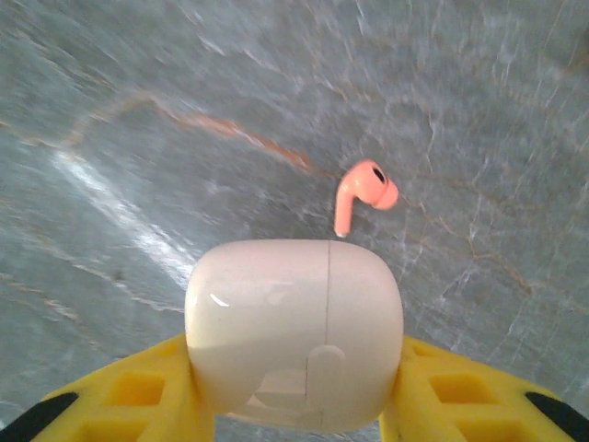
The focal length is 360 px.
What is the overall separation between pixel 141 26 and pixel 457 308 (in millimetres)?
178

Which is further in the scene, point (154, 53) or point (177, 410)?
point (154, 53)

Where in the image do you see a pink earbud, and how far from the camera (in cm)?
[365,193], 14.0 cm

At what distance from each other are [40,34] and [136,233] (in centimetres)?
8.8

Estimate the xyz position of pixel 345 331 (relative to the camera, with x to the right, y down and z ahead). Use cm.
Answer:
(0.9, 2.1, 6.7)

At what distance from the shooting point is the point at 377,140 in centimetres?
14.7

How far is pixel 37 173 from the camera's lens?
15.3 centimetres

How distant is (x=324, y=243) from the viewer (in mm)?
76

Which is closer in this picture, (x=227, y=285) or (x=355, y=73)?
(x=227, y=285)

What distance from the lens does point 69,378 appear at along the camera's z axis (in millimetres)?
169

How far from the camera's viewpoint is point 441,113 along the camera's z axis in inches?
5.71

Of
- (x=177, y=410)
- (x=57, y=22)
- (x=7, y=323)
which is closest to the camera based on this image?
(x=177, y=410)

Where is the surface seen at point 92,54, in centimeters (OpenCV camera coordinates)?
(-8.4, -6.6, 14.5)

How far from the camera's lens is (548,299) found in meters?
0.156

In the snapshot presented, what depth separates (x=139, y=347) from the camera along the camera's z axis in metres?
0.165

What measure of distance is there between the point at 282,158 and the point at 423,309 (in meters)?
0.090

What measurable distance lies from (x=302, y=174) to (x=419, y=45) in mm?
69

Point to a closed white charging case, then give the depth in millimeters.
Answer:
(294,336), 68 millimeters

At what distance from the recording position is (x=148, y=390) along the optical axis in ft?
0.232
